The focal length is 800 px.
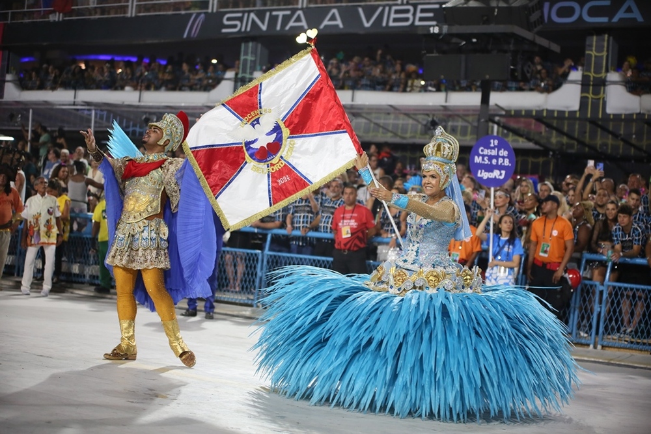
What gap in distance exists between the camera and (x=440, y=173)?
577cm

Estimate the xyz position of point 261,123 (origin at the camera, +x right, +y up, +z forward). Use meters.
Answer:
(-0.52, 0.76, 6.54)

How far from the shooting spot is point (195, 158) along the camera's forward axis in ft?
21.5

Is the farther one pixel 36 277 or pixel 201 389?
pixel 36 277

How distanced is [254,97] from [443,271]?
2.18 meters

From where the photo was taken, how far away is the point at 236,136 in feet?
21.5

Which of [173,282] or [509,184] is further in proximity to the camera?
[509,184]

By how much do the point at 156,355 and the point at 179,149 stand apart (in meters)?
7.40

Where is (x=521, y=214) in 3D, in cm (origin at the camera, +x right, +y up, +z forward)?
(272, 4, 1114)

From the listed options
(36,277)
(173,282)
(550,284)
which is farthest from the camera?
(36,277)

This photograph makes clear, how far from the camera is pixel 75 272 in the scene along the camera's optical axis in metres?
12.8

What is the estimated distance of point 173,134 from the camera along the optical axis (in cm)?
654

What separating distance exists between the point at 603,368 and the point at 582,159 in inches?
458

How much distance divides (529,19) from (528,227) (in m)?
2.95

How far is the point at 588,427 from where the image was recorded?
530cm

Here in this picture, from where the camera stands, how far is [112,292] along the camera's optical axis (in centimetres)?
1217

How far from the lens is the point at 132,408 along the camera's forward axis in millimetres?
4738

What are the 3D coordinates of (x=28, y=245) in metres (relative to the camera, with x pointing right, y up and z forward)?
(-4.25, -0.41, 11.48)

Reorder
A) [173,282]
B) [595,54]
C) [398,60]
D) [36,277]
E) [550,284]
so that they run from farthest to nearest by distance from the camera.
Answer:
[398,60], [595,54], [36,277], [550,284], [173,282]

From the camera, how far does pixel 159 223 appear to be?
643 cm

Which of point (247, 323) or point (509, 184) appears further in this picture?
point (509, 184)

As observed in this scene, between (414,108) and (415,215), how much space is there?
14.5m

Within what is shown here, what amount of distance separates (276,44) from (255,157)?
21.1 metres
